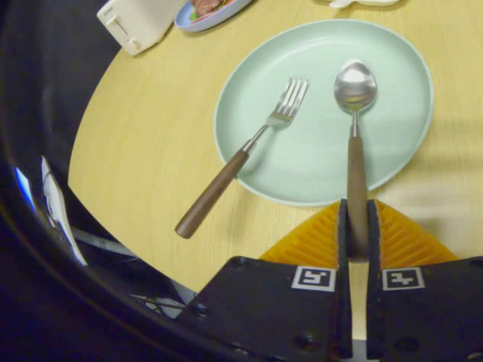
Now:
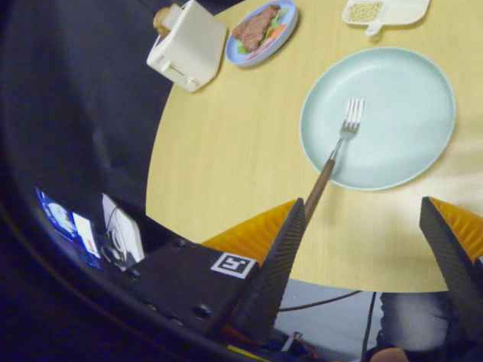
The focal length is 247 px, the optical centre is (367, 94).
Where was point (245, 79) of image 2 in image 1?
[188, 46]
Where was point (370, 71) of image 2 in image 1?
[325, 46]
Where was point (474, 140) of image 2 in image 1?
[451, 149]
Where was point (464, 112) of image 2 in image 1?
[441, 110]
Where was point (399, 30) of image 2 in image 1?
[372, 10]
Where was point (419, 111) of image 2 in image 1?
[380, 100]
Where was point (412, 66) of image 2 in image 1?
[380, 44]
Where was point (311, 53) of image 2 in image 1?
[263, 23]
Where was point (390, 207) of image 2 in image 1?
hidden
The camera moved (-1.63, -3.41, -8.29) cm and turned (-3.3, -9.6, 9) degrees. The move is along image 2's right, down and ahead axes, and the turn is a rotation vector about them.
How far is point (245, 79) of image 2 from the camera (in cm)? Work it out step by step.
Match in image 1: (188, 46)
Lens distortion: too large to triangulate
Estimated depth ≈ 45.4 cm
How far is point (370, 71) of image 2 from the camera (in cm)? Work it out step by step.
Match in image 1: (325, 46)
Lens distortion: too large to triangulate
Estimated depth ≈ 35.1 cm
